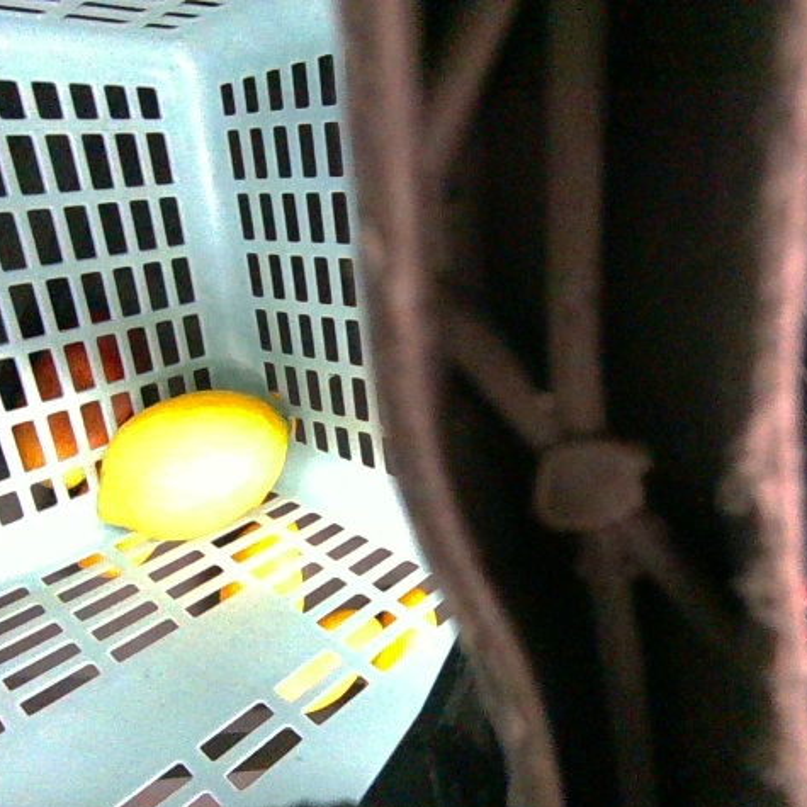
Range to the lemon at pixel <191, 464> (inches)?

approximately 11.5 in

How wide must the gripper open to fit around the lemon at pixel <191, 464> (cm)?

approximately 7.9 cm

